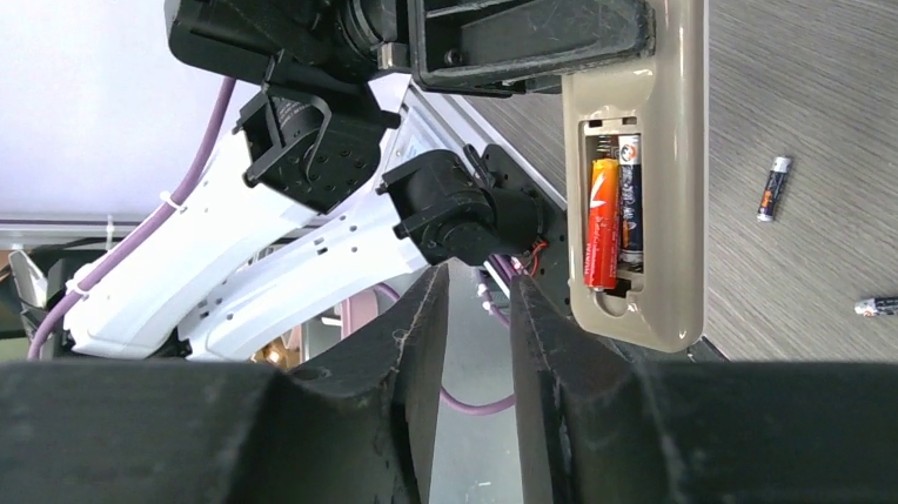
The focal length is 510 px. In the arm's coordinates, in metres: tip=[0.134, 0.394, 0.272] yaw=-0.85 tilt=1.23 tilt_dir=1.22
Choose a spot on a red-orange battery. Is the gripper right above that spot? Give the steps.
Red-orange battery: at (601, 222)
Spot straight below the gripper: (823, 277)
Gap right in the image ~ 0.012 m (as if seen from straight overhead; perspective puts the point's pixel left of the landing spot)
Gap up in the image ~ 0.019 m
Image right, in the arm's axes = (cos(yaw), sin(yaw)) = (cos(-0.85), sin(-0.85)) = (0.660, -0.751)
Image up, in the arm's axes = (-sin(yaw), cos(yaw)) = (0.751, 0.660)
Move = gap right * image right + gap up * image up = 0.012 * (0.660, -0.751) + 0.019 * (0.751, 0.660) = (0.022, 0.004) m
Target = tip + move = (0.134, 0.394) + (0.022, 0.004) = (0.156, 0.398) m
Length of the move = sqrt(0.022**2 + 0.004**2) = 0.022 m
Lined up (within 0.02 m)? 0.022 >= 0.02, so no
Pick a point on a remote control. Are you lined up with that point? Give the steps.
Remote control: at (640, 140)
Spot straight below the gripper: (823, 277)
Gap right in the image ~ 0.028 m (as if seen from straight overhead; perspective puts the point's pixel left of the landing spot)
Gap up in the image ~ 0.043 m
Image right, in the arm's axes = (cos(yaw), sin(yaw)) = (cos(-0.85), sin(-0.85)) = (0.660, -0.751)
Image up, in the arm's axes = (-sin(yaw), cos(yaw)) = (0.751, 0.660)
Move = gap right * image right + gap up * image up = 0.028 * (0.660, -0.751) + 0.043 * (0.751, 0.660) = (0.051, 0.007) m
Target = tip + move = (0.134, 0.394) + (0.051, 0.007) = (0.185, 0.401) m
Length of the move = sqrt(0.051**2 + 0.007**2) = 0.051 m
Lined up (within 0.02 m)? 0.051 >= 0.02, so no
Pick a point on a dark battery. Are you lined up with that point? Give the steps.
Dark battery: at (628, 200)
Spot straight below the gripper: (823, 277)
Gap right in the image ~ 0.021 m (as if seen from straight overhead; perspective puts the point's pixel left of the landing spot)
Gap up in the image ~ 0.025 m
Image right, in the arm's axes = (cos(yaw), sin(yaw)) = (cos(-0.85), sin(-0.85)) = (0.660, -0.751)
Image up, in the arm's axes = (-sin(yaw), cos(yaw)) = (0.751, 0.660)
Move = gap right * image right + gap up * image up = 0.021 * (0.660, -0.751) + 0.025 * (0.751, 0.660) = (0.033, 0.001) m
Target = tip + move = (0.134, 0.394) + (0.033, 0.001) = (0.167, 0.395) m
Length of the move = sqrt(0.033**2 + 0.001**2) = 0.033 m
Lined up (within 0.02 m)? 0.033 >= 0.02, so no
